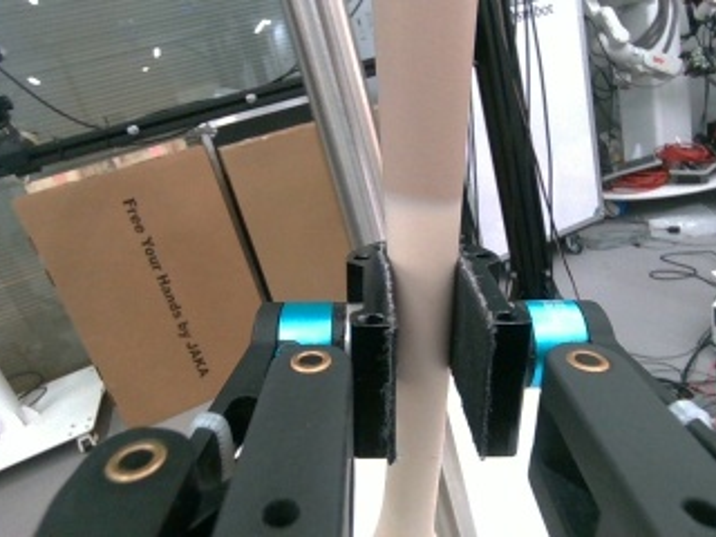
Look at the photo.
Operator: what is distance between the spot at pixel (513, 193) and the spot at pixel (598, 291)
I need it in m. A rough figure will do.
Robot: 0.90
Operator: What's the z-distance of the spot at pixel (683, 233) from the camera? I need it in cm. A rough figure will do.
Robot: 218
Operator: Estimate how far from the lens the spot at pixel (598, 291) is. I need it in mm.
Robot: 1938
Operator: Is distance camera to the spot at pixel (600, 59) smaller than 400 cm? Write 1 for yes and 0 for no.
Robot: 1
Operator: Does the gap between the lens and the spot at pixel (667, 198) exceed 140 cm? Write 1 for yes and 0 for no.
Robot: 1
